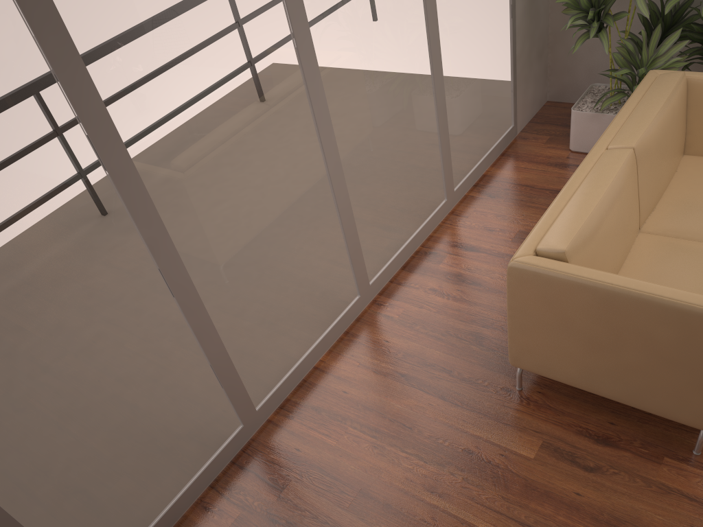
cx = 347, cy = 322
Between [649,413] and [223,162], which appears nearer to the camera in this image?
[223,162]

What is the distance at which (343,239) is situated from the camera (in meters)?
3.20

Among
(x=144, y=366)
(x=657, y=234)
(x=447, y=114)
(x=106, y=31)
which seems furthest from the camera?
(x=447, y=114)

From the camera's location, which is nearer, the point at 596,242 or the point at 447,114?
the point at 596,242

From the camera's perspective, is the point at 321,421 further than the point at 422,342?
No

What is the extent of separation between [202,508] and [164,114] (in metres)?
1.74

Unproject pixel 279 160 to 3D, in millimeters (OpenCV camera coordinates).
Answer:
(-296, -708, 2645)

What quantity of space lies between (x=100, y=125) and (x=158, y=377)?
3.26ft

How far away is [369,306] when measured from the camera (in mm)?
3588

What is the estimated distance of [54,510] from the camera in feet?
7.32

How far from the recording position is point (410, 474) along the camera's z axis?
8.95ft

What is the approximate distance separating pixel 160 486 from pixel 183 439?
223 millimetres

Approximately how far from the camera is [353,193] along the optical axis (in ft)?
10.3

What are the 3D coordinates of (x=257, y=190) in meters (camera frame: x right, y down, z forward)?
(-0.38, -0.56, 2.59)

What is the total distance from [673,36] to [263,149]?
2629mm

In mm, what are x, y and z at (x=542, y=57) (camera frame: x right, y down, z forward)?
(1491, -2014, 4614)

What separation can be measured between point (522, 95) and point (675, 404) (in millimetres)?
2932

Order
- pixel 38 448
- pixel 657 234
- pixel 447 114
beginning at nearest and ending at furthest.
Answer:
1. pixel 38 448
2. pixel 657 234
3. pixel 447 114

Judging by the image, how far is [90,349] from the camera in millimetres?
2159

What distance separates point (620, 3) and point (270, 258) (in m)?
3.24

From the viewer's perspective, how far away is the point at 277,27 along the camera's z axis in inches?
95.4

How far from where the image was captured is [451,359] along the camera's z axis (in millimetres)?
3163

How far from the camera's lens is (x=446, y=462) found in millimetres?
2734
